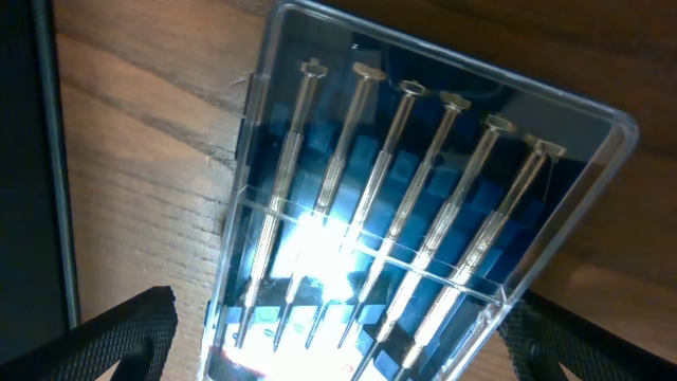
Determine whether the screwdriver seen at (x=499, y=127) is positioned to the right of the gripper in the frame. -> Yes
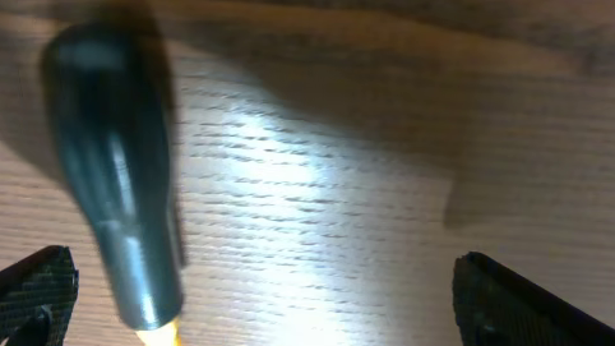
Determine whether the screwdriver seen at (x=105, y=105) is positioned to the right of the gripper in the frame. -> No
